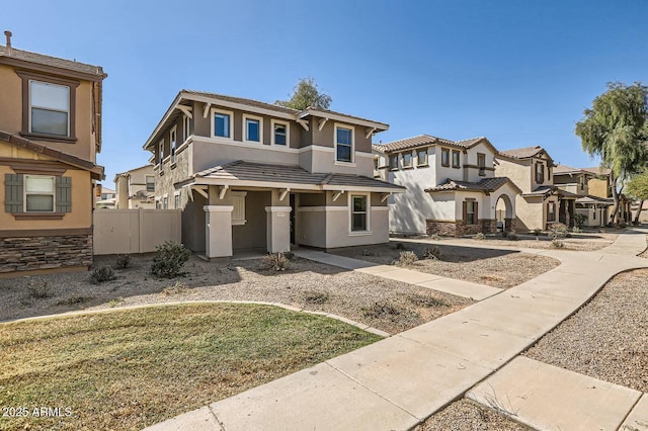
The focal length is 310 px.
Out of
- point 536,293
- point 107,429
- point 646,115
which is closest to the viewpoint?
point 107,429

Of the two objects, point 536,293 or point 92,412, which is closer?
point 92,412

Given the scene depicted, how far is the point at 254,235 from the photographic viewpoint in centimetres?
1481

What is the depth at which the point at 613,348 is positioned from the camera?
15.2 ft

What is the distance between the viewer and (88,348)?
4414 mm

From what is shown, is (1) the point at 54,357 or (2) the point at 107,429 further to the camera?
(1) the point at 54,357

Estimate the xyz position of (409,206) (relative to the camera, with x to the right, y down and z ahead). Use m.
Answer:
(6.82, -0.69, 25.05)

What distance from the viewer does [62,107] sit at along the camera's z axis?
983 cm

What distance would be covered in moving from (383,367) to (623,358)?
3.38 meters

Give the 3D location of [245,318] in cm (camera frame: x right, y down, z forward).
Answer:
(-142, 186, 568)

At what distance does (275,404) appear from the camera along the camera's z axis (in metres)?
3.25

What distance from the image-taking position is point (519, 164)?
28.2m

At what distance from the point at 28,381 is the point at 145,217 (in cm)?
1095

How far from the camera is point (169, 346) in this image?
4.52 m

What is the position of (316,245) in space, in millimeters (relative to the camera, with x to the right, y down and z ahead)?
(-351, 1382, 14539)

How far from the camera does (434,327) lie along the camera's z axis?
212 inches

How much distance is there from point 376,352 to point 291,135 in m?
12.0

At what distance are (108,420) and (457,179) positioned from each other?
24.9 m

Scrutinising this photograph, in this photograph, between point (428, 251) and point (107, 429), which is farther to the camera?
point (428, 251)

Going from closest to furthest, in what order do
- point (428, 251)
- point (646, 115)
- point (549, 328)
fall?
point (549, 328), point (428, 251), point (646, 115)

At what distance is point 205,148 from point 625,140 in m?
35.5

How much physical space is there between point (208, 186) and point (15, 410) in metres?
8.74

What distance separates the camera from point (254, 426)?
9.56 ft
